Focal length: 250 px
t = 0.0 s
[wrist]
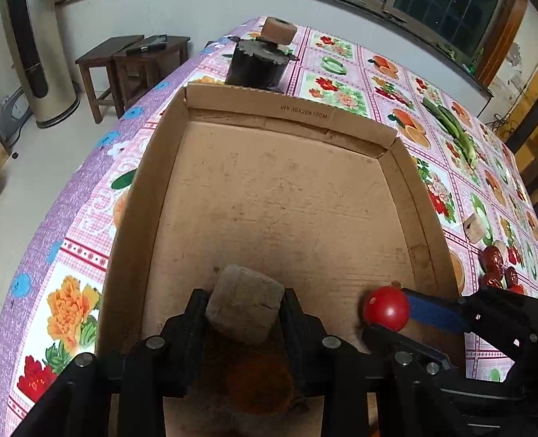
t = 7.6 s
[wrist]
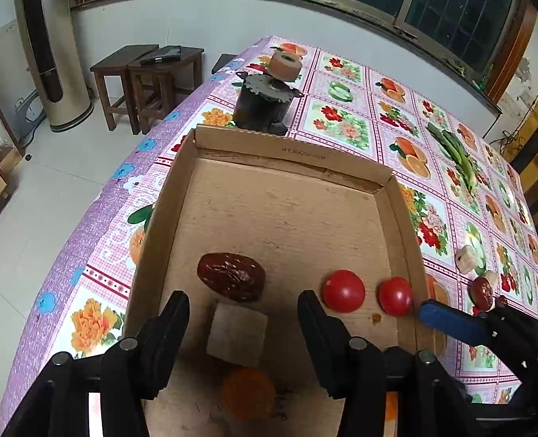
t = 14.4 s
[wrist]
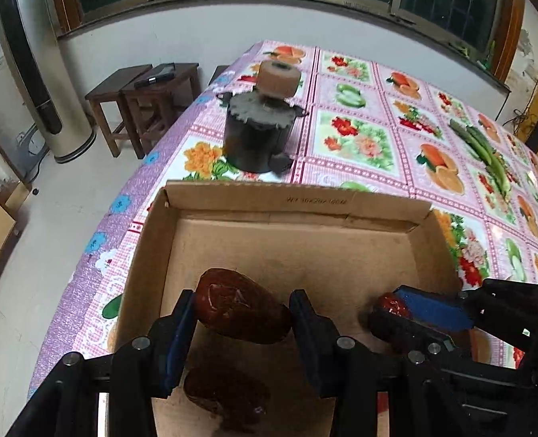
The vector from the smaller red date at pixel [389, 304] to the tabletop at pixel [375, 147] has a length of 198 millimetres.
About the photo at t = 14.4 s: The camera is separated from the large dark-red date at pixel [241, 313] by 96 millimetres.
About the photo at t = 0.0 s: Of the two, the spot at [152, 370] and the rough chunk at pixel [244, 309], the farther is the rough chunk at pixel [244, 309].
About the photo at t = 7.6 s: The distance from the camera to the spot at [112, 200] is 182 millimetres.
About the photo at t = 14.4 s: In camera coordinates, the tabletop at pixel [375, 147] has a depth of 262 millimetres.
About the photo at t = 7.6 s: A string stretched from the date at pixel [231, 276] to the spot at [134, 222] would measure 95 millimetres.
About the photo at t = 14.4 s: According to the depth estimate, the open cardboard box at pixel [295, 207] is 165 millimetres from the camera.
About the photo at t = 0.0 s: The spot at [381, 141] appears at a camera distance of 215 millimetres.
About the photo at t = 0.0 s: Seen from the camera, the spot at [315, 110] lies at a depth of 194 millimetres.
